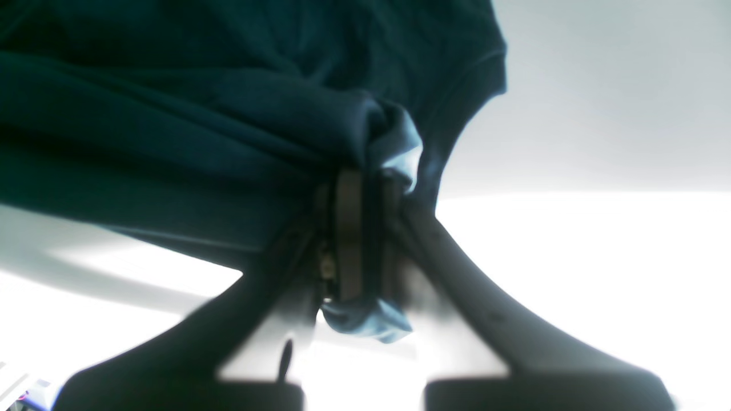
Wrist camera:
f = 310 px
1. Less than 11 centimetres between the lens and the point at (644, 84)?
No
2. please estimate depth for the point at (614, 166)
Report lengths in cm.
22
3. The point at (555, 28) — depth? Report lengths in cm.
20
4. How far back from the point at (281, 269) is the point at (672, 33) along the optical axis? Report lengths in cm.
15
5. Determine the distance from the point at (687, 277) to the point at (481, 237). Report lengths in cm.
19
